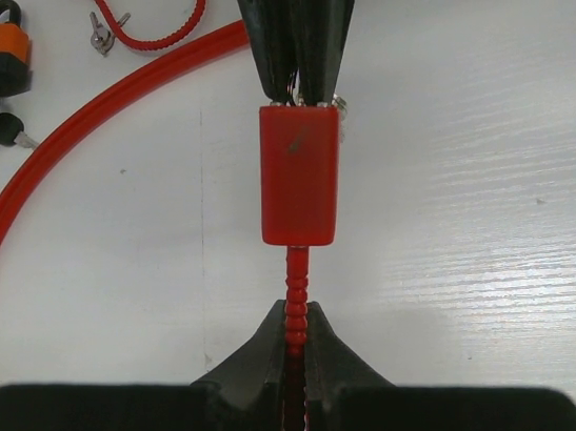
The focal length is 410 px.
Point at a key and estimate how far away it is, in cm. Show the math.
Location: (6, 130)
Edge pixels: (3, 145), (23, 125)
Size in the image = sqrt((23 - 3)^2 + (145 - 125)^2) = 28 px
True size ≈ 2.0 cm
Distance = focal length * true size / size in the image = 410 * 2.0 / 28 = 29.3 cm
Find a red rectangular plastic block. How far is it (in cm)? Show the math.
Location: (299, 136)
Edge pixels: (300, 107), (300, 245)
Size in the image = 245 - 107 = 138 px
True size ≈ 3.0 cm
Distance = focal length * true size / size in the image = 410 * 3.0 / 138 = 8.9 cm
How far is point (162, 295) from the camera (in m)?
0.23
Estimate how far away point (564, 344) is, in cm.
17.3
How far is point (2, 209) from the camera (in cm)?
26.8
